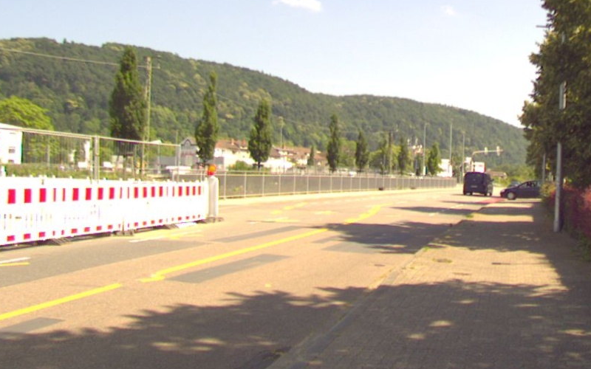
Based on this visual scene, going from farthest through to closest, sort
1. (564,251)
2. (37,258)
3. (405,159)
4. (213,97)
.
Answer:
(405,159) → (213,97) → (564,251) → (37,258)

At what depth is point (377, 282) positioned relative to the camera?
10.7m

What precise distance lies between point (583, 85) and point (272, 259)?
25.8 ft

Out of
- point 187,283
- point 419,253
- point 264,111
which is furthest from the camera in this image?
point 264,111

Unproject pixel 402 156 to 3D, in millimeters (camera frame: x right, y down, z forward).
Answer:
(11385, -2819, 77145)

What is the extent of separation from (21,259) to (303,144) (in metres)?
39.5

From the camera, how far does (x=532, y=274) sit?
1098cm

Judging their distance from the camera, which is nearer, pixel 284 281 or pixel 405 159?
pixel 284 281

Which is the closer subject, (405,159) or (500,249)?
(500,249)

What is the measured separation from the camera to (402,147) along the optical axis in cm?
7706

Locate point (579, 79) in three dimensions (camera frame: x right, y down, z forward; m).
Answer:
(6.35, -2.29, 15.80)

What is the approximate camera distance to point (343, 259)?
43.5ft

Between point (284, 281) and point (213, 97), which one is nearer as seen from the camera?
point (284, 281)

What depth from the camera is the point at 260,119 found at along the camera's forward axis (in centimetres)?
4418

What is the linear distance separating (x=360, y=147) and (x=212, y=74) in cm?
2811

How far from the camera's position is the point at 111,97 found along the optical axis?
30787 mm

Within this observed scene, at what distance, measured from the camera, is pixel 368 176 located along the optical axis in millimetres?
59753

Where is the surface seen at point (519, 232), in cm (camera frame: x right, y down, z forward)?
(586, 124, 1873)

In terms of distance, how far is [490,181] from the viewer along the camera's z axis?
190 ft

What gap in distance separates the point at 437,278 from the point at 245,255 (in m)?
4.02

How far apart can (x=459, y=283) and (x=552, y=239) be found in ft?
25.4

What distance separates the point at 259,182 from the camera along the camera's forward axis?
38.8 meters

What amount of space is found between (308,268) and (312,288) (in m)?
1.74
